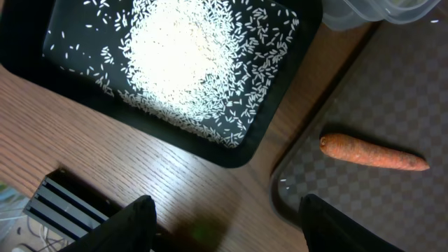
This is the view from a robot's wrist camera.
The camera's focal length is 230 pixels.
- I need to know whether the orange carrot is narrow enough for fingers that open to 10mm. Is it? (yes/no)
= no
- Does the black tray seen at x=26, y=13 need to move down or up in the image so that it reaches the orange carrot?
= down
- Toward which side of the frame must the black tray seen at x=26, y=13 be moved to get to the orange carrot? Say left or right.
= right
